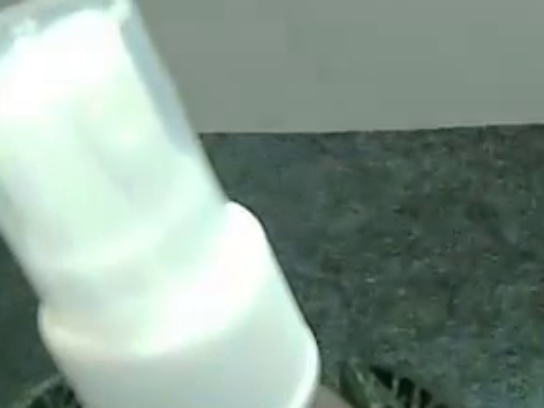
[request] Depth order question: does the spot at (457, 293) come after the spot at (292, 111) going away from the camera?
A: No B: Yes
[reply] A
[request] How far back from the lens is the spot at (423, 139)?
A: 0.09 metres B: 0.28 metres C: 0.05 metres D: 0.16 metres
[reply] B
[request] Not the pixel distance, the real one: how far is the spot at (480, 59) from the spot at (292, 111)?
A: 0.02 metres B: 0.04 metres C: 0.01 metres D: 0.06 metres
[reply] D
[request] How far away from the viewer does the spot at (292, 84) sit?
A: 0.39 metres B: 0.28 metres
[reply] B
